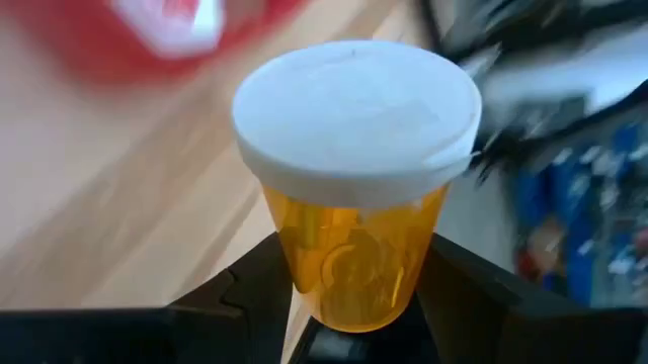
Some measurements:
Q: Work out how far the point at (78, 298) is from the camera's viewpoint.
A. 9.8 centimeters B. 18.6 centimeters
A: B
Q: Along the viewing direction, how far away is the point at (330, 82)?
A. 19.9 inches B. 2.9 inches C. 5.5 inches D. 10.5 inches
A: B
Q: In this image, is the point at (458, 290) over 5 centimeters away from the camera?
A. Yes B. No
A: A
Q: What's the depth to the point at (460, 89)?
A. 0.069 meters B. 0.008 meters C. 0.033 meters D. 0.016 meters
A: A
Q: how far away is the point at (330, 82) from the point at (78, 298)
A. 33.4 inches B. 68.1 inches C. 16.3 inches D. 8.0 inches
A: D
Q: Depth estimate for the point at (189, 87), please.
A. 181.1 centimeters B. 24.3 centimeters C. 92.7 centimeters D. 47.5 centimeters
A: B
